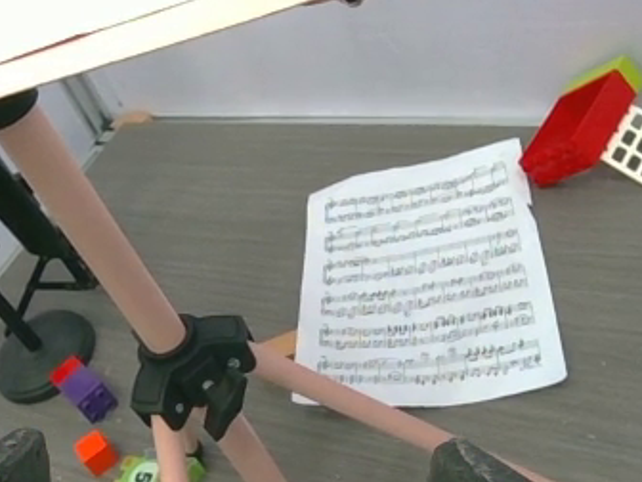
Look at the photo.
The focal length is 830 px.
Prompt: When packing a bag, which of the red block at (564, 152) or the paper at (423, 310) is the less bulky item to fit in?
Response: The red block

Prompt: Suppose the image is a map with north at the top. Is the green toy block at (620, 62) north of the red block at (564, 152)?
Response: Yes

